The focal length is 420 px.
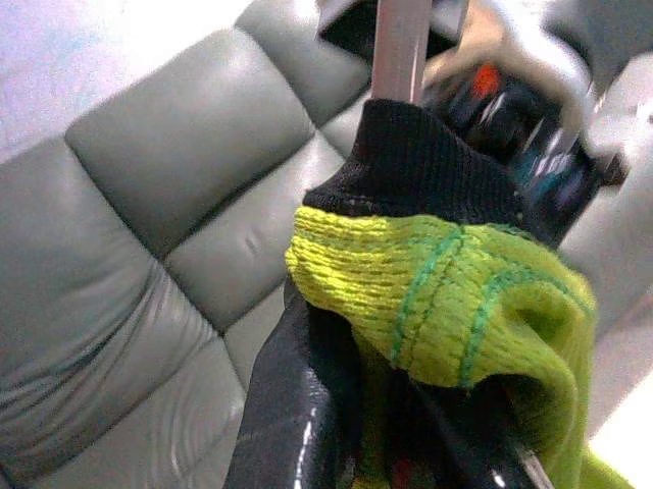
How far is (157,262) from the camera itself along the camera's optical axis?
1.007 m

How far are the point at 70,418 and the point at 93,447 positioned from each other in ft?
0.255

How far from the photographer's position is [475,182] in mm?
65

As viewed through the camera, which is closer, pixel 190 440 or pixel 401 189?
pixel 401 189

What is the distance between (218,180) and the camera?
1007 mm

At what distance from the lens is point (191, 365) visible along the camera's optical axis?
920mm

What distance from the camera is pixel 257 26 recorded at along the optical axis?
1054 millimetres

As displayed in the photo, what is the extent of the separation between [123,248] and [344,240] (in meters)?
1.009

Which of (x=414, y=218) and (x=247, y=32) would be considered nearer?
(x=414, y=218)

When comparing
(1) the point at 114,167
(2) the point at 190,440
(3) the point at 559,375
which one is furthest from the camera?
(1) the point at 114,167

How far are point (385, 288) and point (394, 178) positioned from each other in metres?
0.018

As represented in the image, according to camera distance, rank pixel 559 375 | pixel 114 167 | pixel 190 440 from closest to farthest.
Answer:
pixel 559 375 < pixel 190 440 < pixel 114 167

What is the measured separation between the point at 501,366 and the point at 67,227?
102.4cm

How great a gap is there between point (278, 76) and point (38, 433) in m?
0.965

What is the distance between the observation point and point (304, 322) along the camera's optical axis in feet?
0.213

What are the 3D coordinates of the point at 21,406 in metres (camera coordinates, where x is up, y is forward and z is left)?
(-0.340, 0.853, 0.633)

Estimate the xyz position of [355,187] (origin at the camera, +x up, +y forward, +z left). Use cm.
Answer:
(0.9, 6.8, -0.4)

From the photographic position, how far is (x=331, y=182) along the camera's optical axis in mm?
73

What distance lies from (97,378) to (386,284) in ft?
3.314

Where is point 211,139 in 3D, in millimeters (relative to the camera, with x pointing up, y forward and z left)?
(245, 979, 277)

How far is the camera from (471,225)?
0.062 meters

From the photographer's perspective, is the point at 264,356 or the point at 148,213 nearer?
the point at 264,356

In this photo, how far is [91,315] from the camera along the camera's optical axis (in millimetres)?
896
